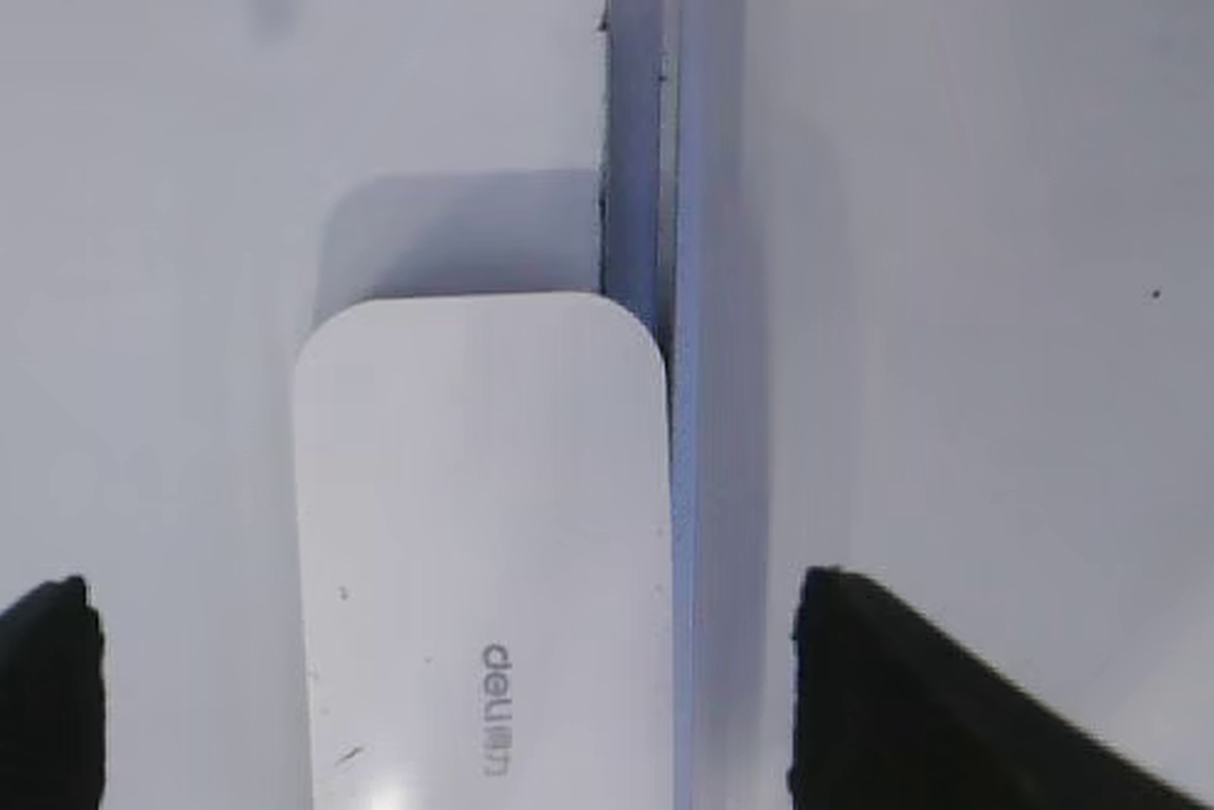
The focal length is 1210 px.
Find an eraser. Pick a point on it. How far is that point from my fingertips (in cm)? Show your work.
Where the fingertips would meet: at (447, 651), depth ≈ 12.1 cm
Eraser: at (481, 725), depth ≈ 19.7 cm
Forward = object depth - fingertip depth = 19.7 - 12.1 = 7.6 cm
Right of the fingertips ≈ 0.5 cm
Down from the fingertips ≈ 2.8 cm
Total distance = sqrt(forward^2 + right^2 + down^2) = sqrt(7.6^2 + 0.5^2 + 2.8^2) = 8.1 cm
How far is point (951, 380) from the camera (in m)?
0.238
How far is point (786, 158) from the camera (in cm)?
22.6
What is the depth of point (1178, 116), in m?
0.233
